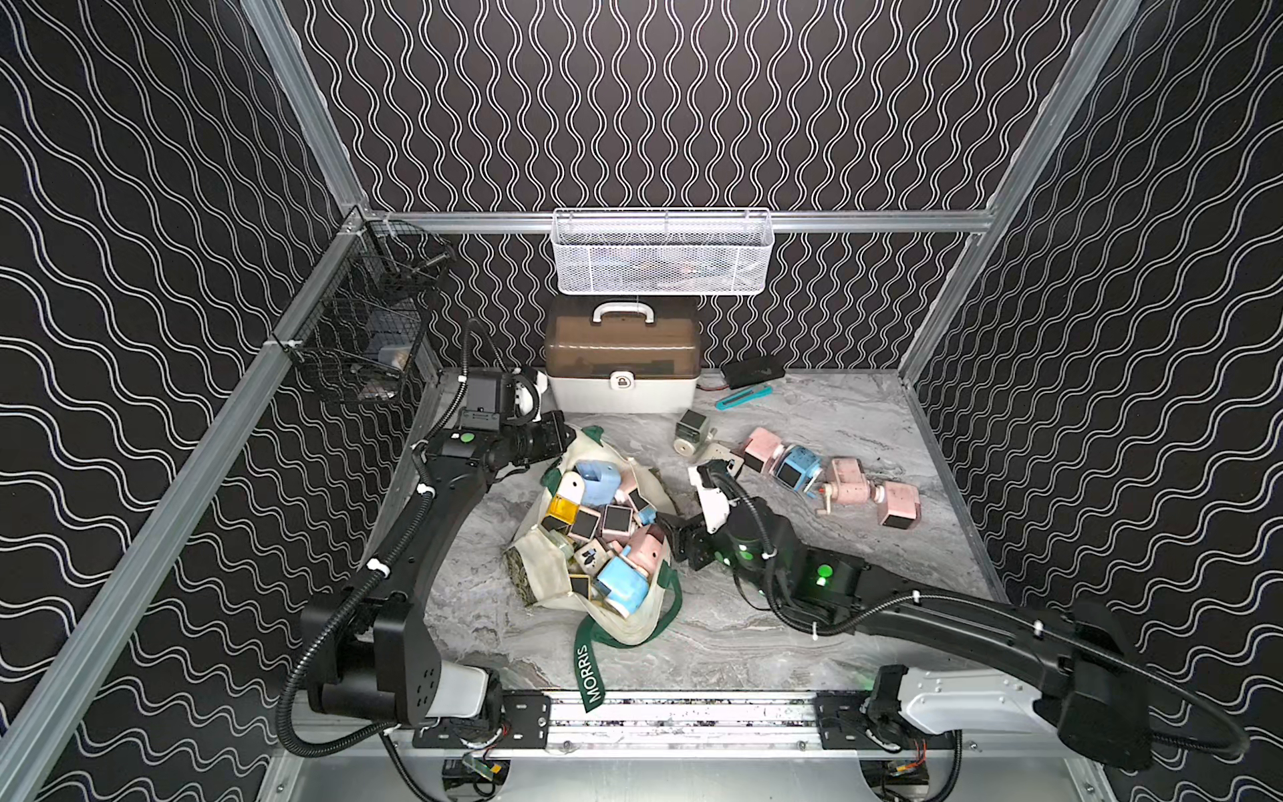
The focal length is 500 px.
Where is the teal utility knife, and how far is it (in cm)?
(738, 397), 116.1 cm
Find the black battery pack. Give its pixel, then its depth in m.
(746, 373), 1.201 m
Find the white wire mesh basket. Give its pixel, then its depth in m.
(683, 248), 0.612 m
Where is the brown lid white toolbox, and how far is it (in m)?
(602, 355), 1.094 m
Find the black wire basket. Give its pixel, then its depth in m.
(356, 335), 0.953 m
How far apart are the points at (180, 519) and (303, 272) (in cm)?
43.1
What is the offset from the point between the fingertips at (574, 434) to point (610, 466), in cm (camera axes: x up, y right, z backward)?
-6.0, 5.5, -7.4
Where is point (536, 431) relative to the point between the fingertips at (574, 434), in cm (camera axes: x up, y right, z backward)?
0.7, -3.9, 11.0
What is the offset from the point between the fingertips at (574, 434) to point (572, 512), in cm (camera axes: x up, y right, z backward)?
-12.9, -0.2, 0.6
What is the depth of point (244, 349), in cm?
67.9
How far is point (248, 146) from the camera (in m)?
0.689
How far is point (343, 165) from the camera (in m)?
0.861
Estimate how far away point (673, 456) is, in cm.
106.6
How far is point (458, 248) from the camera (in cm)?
102.2
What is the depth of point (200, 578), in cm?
61.1
